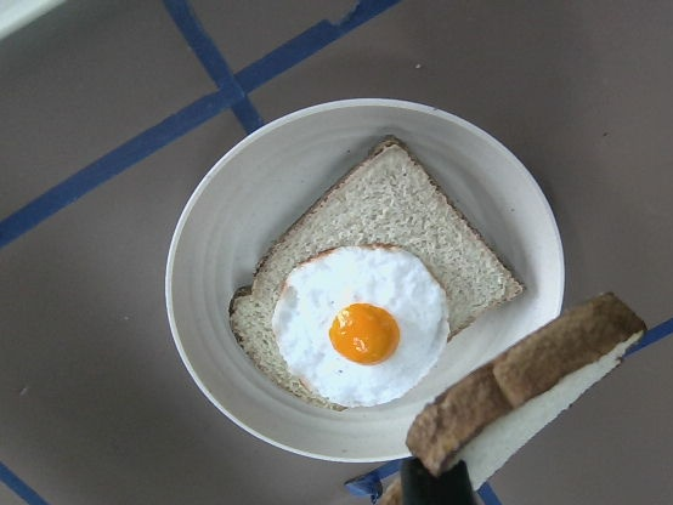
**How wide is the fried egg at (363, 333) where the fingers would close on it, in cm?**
8.9 cm.

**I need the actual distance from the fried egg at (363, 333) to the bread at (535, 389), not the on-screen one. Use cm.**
13.9 cm.

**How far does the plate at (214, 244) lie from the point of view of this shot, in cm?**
27.2 cm.

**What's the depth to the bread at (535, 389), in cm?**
15.3 cm.

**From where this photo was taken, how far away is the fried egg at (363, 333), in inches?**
11.1 in.

